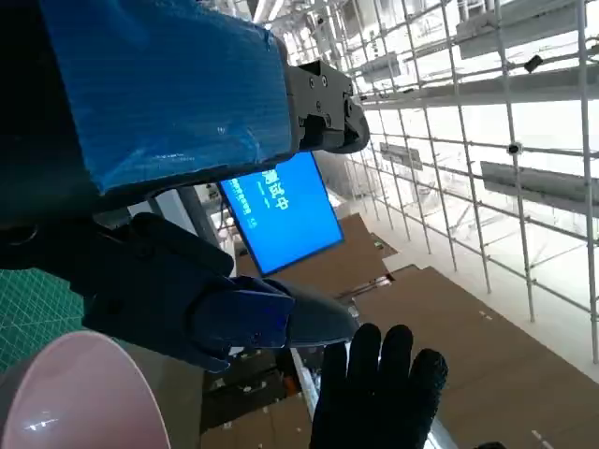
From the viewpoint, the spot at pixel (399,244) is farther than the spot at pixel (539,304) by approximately 1.61 metres.
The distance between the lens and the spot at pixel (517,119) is 2.83 metres.
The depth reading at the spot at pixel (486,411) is 2.16 metres.
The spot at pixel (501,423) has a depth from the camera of 2.06 metres.
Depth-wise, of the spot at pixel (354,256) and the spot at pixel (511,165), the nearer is the spot at pixel (511,165).
